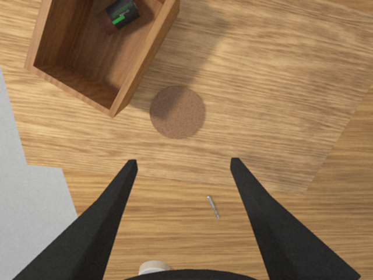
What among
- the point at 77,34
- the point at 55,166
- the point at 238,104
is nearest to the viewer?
the point at 77,34

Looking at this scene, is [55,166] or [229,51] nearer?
[229,51]

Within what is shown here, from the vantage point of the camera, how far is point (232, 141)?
0.321 meters

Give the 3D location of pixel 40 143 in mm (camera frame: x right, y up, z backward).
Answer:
(-269, -7, -306)

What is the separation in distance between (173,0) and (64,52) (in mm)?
162

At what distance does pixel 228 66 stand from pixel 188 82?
0.222 feet

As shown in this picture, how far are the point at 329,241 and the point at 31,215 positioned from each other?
213.7 cm

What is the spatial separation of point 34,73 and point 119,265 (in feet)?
1.732

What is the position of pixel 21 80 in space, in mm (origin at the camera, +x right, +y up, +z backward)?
(-258, 92, -260)

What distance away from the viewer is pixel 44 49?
0.188 meters

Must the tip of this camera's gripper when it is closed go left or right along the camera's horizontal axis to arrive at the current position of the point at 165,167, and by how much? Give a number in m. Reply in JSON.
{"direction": "left", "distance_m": 0.040}

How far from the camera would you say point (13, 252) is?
173.0cm

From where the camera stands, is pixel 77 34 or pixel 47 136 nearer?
pixel 77 34

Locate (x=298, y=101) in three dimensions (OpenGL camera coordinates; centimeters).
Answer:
(19.7, 6.8, -29.2)

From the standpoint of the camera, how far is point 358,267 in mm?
539

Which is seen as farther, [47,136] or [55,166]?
[55,166]

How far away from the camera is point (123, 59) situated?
0.820 feet

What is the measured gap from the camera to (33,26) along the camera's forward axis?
0.231 meters

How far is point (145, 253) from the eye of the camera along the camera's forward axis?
46.3 cm

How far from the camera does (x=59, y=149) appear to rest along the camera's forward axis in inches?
12.30

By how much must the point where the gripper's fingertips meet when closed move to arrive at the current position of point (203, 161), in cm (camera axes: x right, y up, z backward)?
(3.6, -2.2, -18.3)

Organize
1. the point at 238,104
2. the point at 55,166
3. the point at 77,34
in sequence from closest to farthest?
the point at 77,34 → the point at 238,104 → the point at 55,166

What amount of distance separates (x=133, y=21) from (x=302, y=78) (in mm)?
276

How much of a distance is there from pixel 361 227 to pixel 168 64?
64.6 centimetres

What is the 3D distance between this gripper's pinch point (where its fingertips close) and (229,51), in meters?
0.198

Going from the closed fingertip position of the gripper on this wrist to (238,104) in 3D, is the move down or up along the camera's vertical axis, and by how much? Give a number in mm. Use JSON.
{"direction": "up", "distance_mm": 84}

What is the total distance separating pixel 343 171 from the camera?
1.203 ft
